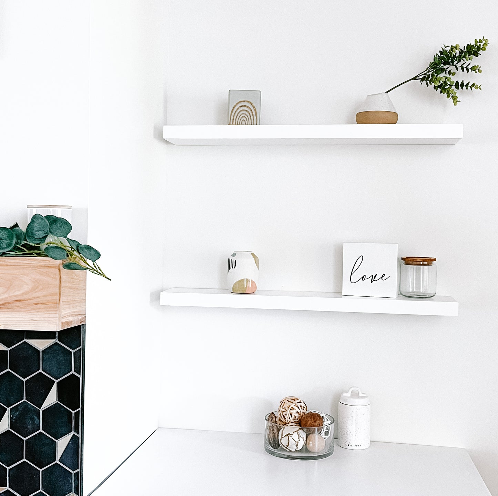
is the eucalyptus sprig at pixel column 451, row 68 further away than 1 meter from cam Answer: yes
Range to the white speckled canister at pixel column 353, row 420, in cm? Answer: Its depth is about 293.1 centimeters.
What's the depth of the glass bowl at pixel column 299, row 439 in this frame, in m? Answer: Somewhere near 2.804 meters.
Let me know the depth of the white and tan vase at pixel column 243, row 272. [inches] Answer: 116.8 inches or so.
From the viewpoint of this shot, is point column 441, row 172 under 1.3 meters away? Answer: no
